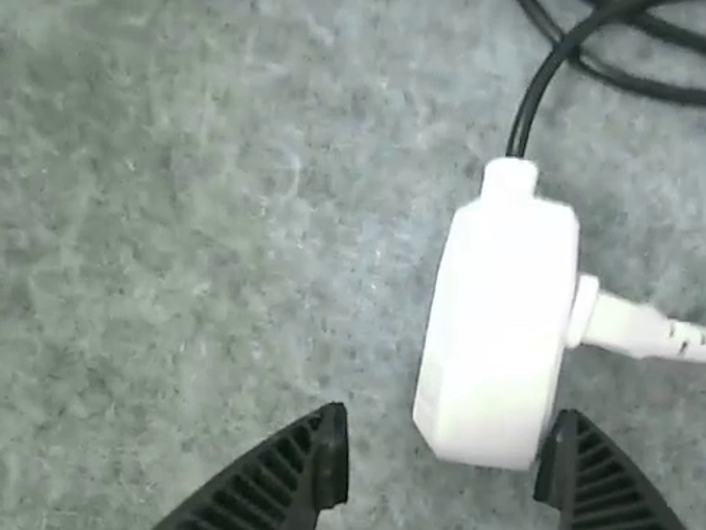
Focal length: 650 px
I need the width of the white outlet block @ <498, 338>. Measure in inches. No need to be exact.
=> 1 in
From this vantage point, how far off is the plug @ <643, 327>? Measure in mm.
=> 128 mm
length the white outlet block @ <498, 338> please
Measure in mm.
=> 60 mm
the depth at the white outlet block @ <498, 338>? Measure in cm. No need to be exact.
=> 12 cm
